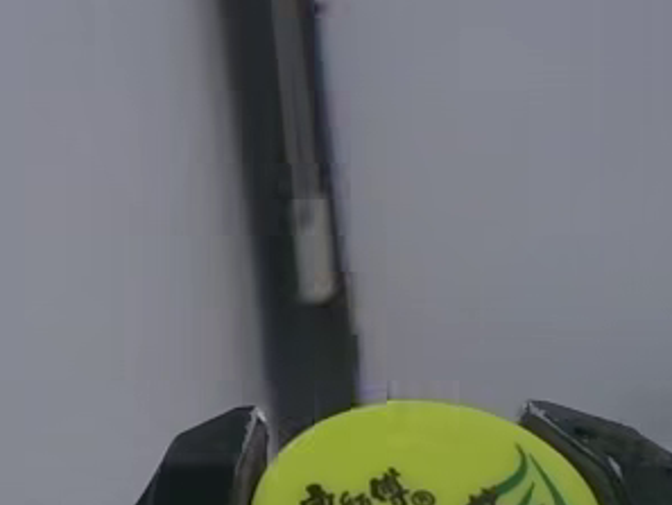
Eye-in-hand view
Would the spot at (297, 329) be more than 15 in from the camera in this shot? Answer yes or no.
Yes
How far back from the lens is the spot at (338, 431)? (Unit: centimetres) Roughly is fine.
8 cm
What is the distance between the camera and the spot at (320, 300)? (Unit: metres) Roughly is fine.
0.60 m
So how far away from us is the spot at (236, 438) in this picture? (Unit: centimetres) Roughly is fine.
8 cm
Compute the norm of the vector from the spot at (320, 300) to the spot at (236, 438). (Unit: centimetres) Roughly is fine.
52 cm
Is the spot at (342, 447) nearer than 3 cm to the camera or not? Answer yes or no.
No
